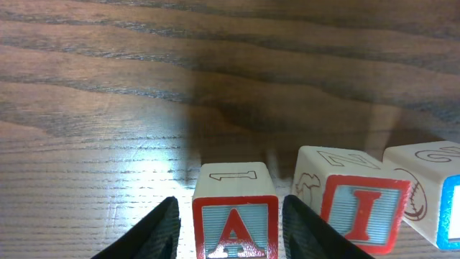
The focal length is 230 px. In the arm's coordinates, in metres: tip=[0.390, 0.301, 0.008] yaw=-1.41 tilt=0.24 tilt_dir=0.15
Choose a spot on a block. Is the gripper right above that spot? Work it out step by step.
Block: at (235, 198)
Where the gripper would land: (227, 214)
Gap right in the image: about 0.002 m
Gap up in the image: about 0.015 m
Image right, in the arm's axes = (cos(yaw), sin(yaw)) = (cos(-1.41), sin(-1.41)) = (0.160, -0.987)
Image up, in the arm's axes = (-sin(yaw), cos(yaw)) = (0.987, 0.160)
Move = gap right * image right + gap up * image up = 0.002 * (0.160, -0.987) + 0.015 * (0.987, 0.160) = (0.015, 0.000) m
New position = tip + move = (0.390, 0.301) + (0.015, 0.000) = (0.405, 0.301) m
Distance to move = sqrt(0.015^2 + 0.000^2) = 0.015 m
Lined up (within 0.02 m)? 0.015 < 0.02, so yes
